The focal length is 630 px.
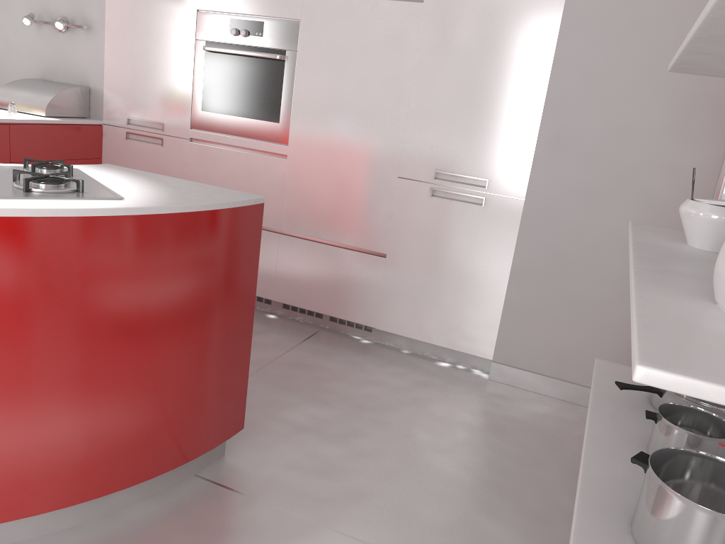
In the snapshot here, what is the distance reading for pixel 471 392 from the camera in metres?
2.83

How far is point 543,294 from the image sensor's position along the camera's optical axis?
282 cm

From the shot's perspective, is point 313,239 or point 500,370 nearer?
point 500,370

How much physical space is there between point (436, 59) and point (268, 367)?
5.13 feet

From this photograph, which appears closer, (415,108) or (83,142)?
(415,108)

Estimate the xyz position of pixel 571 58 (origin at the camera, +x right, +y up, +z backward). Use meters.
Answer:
(0.86, 0.88, -2.59)

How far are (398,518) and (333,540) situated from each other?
0.23m

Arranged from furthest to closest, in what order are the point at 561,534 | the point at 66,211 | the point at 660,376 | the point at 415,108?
the point at 415,108, the point at 561,534, the point at 66,211, the point at 660,376

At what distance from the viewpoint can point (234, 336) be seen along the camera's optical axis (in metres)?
1.92

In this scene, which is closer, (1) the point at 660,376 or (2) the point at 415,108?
(1) the point at 660,376

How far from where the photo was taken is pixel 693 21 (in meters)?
2.40

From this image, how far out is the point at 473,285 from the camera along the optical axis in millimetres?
2940

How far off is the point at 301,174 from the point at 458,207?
823 mm

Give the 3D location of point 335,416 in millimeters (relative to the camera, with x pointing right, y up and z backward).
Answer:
(-104, -564, -2448)

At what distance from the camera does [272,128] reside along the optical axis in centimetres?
318

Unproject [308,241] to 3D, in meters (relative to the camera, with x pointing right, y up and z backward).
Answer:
(-0.28, 0.16, -3.23)

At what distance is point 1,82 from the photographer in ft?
12.5

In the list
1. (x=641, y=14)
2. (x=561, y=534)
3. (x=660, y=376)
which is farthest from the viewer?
(x=641, y=14)

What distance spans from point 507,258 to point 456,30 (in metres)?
1.03

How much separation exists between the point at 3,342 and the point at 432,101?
80.4 inches

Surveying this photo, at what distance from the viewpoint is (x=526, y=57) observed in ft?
8.71

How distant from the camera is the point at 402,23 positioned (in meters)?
2.82

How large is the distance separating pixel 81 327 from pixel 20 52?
2948mm
